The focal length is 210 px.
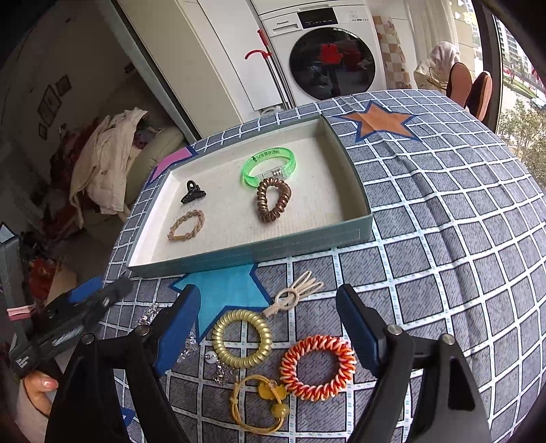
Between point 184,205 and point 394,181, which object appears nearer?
point 394,181

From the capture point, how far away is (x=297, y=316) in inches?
6.46

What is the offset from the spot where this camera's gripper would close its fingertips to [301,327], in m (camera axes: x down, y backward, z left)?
(0.041, -0.028, -0.027)

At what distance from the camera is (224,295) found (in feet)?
0.66

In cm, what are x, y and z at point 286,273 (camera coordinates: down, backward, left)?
(3.7, -19.2, -1.8)

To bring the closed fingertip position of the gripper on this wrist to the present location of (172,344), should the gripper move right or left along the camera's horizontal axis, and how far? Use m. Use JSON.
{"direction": "left", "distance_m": 0.041}

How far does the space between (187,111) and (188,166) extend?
834mm

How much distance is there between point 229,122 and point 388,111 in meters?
0.89

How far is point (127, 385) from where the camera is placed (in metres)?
0.17

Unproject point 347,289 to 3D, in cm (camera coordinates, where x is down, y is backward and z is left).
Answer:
(3.0, -10.1, -4.2)

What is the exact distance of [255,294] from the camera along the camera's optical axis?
190 millimetres

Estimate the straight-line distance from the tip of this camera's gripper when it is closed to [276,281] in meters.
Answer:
0.06

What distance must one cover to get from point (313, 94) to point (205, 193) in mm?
1122

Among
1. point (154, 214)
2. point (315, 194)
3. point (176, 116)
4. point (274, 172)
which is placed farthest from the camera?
point (176, 116)

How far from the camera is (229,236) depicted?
0.789 feet

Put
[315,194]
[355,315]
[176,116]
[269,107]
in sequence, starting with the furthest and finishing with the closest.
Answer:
[269,107] → [176,116] → [315,194] → [355,315]

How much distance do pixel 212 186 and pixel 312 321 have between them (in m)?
0.25

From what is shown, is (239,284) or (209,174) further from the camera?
(209,174)

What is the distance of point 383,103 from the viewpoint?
30.7 centimetres

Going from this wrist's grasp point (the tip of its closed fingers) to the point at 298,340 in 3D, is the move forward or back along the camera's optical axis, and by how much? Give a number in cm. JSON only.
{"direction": "forward", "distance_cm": 2.2}

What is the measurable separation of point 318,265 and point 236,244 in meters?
0.09

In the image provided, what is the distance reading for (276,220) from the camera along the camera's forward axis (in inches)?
9.08

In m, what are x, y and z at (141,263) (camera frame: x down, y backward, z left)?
(0.044, -0.259, 0.179)

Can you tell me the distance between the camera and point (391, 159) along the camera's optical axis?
8.83 inches

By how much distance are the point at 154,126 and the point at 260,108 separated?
68.5 cm

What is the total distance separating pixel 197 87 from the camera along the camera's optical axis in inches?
32.16

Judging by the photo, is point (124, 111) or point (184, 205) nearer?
point (184, 205)
